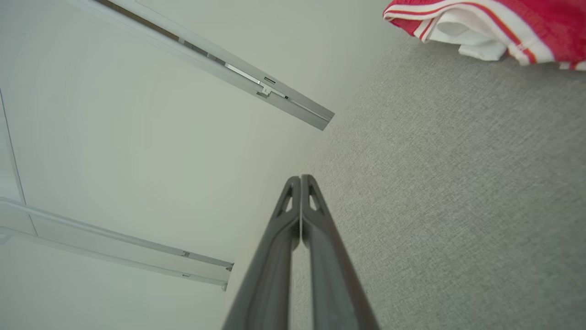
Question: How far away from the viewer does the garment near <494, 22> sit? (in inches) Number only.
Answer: 5.9

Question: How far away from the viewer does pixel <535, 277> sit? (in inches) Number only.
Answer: 4.6

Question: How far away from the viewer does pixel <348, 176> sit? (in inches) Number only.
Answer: 11.7

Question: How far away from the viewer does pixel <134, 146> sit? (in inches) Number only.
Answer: 32.1

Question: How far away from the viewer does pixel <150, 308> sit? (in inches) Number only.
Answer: 38.9

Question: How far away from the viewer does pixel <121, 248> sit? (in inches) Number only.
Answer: 43.7

